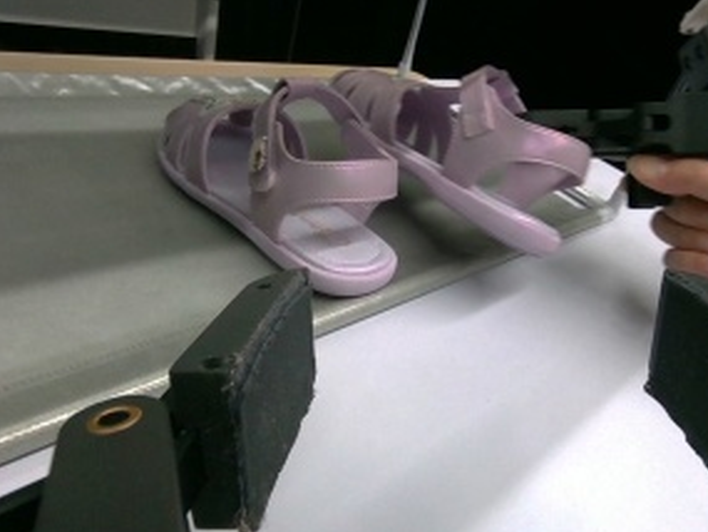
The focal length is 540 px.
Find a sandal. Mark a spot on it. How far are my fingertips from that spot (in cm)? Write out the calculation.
Where the fingertips would meet: pixel (483, 304), depth: about 11.4 cm
Sandal: pixel (296, 200), depth: about 22.8 cm
Forward = object depth - fingertip depth = 22.8 - 11.4 = 11.4 cm
Right of the fingertips: about -6.9 cm
Down from the fingertips: about -3.7 cm
Distance = sqrt(forward^2 + right^2 + down^2) = sqrt(11.4^2 + (-6.9)^2 + (-3.7)^2) = 13.8 cm
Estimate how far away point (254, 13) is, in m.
1.67
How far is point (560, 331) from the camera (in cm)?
29.2
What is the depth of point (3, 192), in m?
0.24
